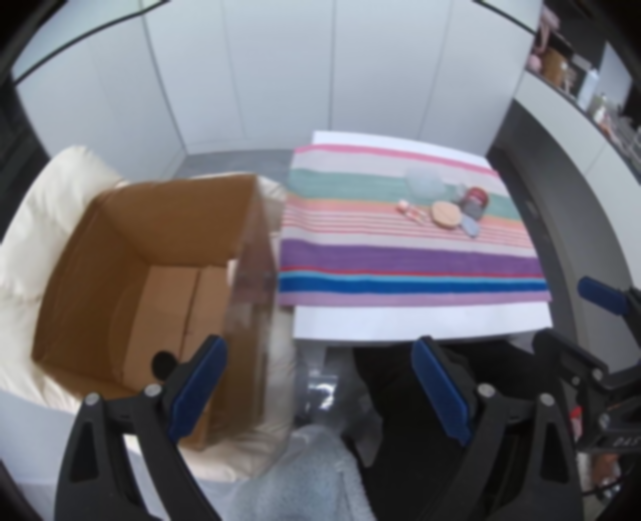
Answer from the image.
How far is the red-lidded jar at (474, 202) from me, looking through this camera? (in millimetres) Its depth is about 415 mm.
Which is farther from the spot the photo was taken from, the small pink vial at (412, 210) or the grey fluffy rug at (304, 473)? The small pink vial is further.
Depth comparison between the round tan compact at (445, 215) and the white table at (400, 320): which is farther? The round tan compact is further away.
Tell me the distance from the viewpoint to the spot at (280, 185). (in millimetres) 428 mm, roughly.
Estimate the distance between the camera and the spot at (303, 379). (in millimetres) Roughly 741 mm from the viewpoint.
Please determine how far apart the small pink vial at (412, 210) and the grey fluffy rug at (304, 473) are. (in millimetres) Roughly 498 mm.
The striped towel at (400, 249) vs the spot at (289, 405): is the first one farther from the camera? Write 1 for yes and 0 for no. 1
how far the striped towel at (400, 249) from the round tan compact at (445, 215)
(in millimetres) ~132 mm
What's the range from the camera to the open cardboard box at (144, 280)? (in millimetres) I'd say 415 mm.
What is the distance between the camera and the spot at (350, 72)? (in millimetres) About 817 mm from the camera.
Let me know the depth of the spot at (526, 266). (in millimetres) Around 406 mm.
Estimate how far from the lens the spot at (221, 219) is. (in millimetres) Roughly 315 mm from the viewpoint.
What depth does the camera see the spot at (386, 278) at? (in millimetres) I'd estimate 390 mm.
